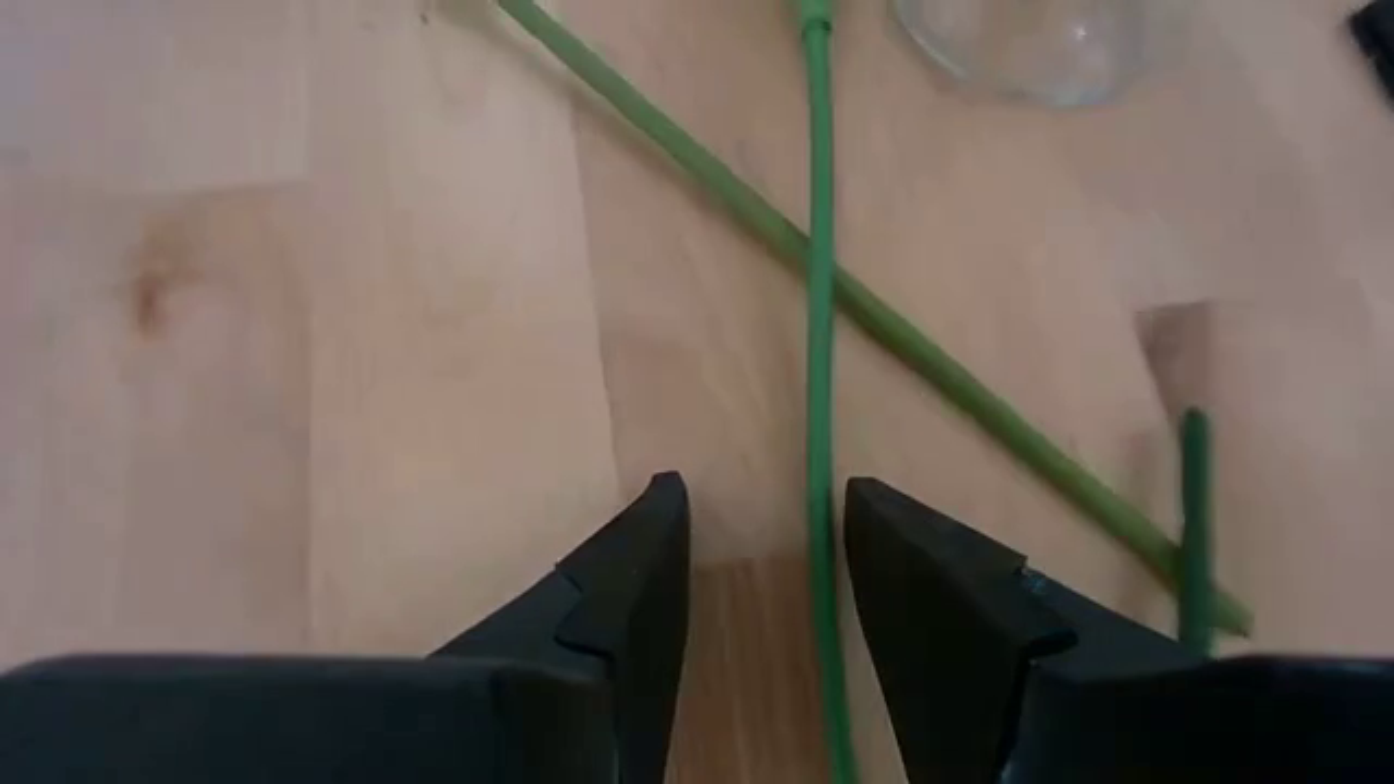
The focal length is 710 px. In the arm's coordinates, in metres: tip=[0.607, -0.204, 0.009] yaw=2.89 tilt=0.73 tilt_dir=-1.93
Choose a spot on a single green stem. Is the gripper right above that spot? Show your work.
Single green stem: pixel (820, 284)
Where the gripper would land: (767, 523)
Offset right in the picture ≈ 0.007 m
Offset up in the picture ≈ 0.036 m
Picture right, in the arm's axes = (cos(yaw), sin(yaw)) = (cos(2.89), sin(2.89)) = (-0.969, 0.249)
Picture up, in the arm's axes = (-sin(yaw), cos(yaw)) = (-0.249, -0.969)
Move = offset right × picture right + offset up × picture up = 0.007 × (-0.969, 0.249) + 0.036 × (-0.249, -0.969) = (-0.016, -0.033) m
Target = tip + move = (0.607, -0.204) + (-0.016, -0.033) = (0.591, -0.237) m
Distance to move = √((-0.016)² + (-0.033)²) = 0.037 m
Lined up (within 0.02 m)? 0.037 ≥ 0.02, so no
